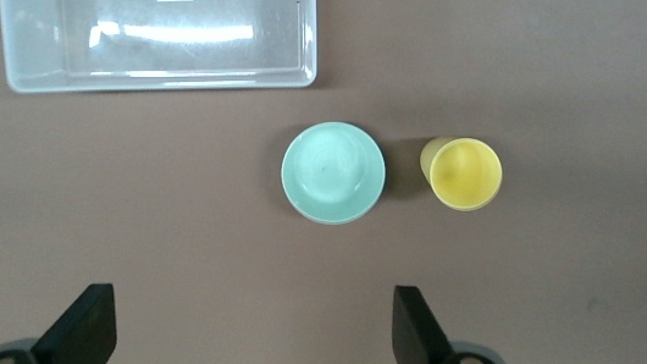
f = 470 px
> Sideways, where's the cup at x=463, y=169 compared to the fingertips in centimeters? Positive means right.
+22.1
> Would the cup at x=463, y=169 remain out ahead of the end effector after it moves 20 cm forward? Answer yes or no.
Yes
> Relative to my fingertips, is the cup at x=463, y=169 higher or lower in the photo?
Higher
